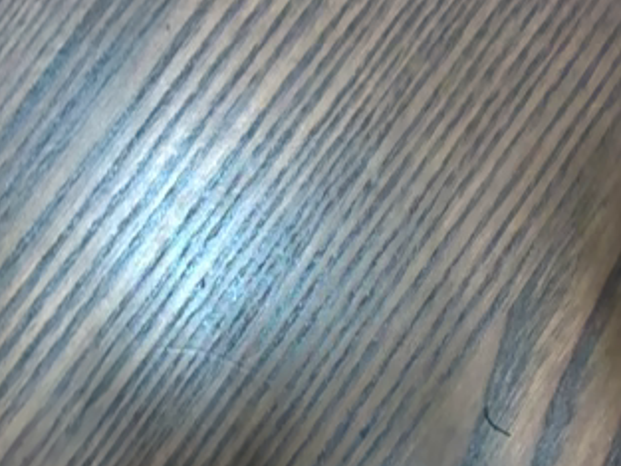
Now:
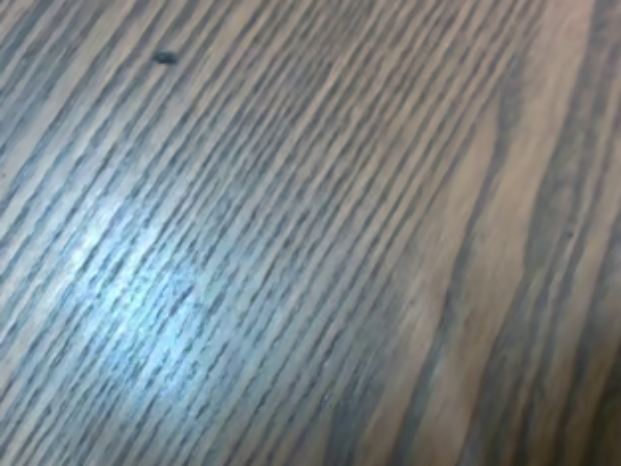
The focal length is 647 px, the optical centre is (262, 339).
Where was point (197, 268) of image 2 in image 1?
[371, 147]
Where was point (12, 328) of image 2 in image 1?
[169, 195]
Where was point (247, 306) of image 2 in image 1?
[422, 192]
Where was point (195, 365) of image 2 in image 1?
[362, 252]
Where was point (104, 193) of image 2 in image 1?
[274, 57]
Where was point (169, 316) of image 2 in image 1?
[338, 196]
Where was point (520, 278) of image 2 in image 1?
out of view
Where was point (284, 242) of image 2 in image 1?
[468, 126]
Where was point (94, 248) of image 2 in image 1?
[260, 117]
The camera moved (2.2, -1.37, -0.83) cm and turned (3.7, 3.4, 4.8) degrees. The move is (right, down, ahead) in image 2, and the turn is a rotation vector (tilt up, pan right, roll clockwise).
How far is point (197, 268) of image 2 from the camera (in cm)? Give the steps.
In image 1: (371, 147)
Lens distortion: small
With the camera's turn undone = (371, 147) rotated by (-3.7, -3.4, -4.8) degrees = (316, 186)
Disparity in x = 316 - 197 = 119 px
Pixels from centre = 316 - 262 = 54 px
Depth = (focal length × move right - pixels from centre × move ahead) / disparity = (647 × 2.2 - 54 × (-0.83)) / 119 = (1423.4 - (-44.82)) / 119 = 1468.22 / 119 = 12.3 cm
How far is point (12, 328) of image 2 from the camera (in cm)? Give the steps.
In image 1: (169, 195)
Lens distortion: small
With the camera's turn undone = (169, 195) rotated by (-3.7, -3.4, -4.8) degrees = (121, 247)
Disparity in x = 121 - 12 = 109 px
Pixels from centre = 121 - 262 = -141 px
Depth = (focal length × move right - pixels from centre × move ahead) / disparity = (647 × 2.2 - (-141) × (-0.83)) / 109 = (1423.4 - 117.03) / 109 = 1306.37 / 109 = 12.0 cm
